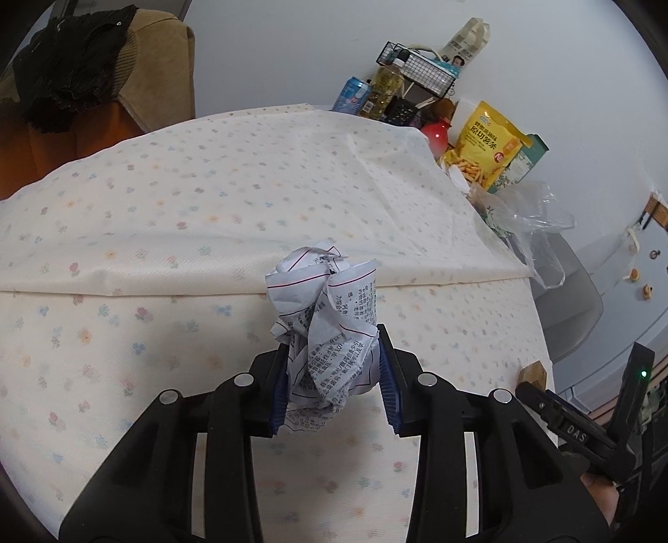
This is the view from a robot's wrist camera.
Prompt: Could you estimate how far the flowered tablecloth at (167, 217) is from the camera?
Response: 15.8 centimeters

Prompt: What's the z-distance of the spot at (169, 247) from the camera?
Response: 12.4 centimeters

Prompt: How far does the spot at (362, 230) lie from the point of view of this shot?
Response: 26.0 centimeters

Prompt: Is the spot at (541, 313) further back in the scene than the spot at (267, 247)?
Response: yes

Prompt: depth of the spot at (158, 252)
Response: 11.8 centimeters

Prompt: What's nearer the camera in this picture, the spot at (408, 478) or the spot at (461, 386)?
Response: the spot at (408, 478)

